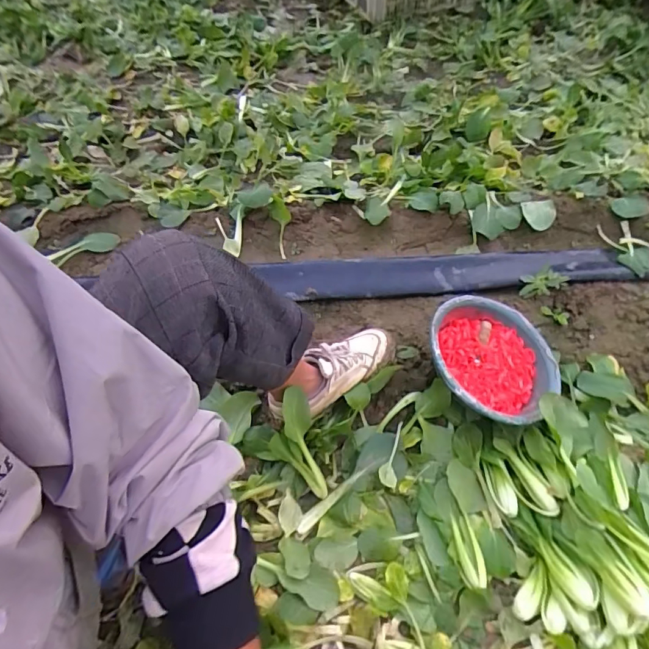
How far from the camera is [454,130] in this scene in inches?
49.05

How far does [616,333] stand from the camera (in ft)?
2.932

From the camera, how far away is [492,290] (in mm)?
941

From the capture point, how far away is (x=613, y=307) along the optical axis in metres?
0.924

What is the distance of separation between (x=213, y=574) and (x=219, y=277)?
0.820 feet

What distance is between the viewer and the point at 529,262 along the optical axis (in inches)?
37.87

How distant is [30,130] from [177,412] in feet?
4.572

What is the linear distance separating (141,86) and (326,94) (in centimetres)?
61.3

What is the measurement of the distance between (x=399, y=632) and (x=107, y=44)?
193.2 cm

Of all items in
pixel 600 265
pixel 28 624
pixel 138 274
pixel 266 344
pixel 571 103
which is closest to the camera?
pixel 28 624

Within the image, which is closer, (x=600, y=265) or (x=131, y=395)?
(x=131, y=395)

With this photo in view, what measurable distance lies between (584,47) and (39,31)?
1998 mm

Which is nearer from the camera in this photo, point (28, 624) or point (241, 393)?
point (28, 624)

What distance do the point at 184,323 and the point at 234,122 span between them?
3.364 feet

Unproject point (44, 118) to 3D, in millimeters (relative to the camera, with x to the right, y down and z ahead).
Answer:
(-843, -622, 1340)

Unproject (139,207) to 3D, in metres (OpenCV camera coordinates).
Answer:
(-0.455, -0.290, 1.097)

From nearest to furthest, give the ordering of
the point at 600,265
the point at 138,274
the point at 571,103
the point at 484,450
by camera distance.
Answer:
the point at 138,274, the point at 484,450, the point at 600,265, the point at 571,103

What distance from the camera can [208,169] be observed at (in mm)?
1209

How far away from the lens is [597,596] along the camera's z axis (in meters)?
0.558

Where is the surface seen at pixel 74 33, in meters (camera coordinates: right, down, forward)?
(-0.902, -1.049, 1.601)

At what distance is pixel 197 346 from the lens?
42.8cm

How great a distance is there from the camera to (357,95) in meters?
1.388

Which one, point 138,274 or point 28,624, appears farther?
point 138,274
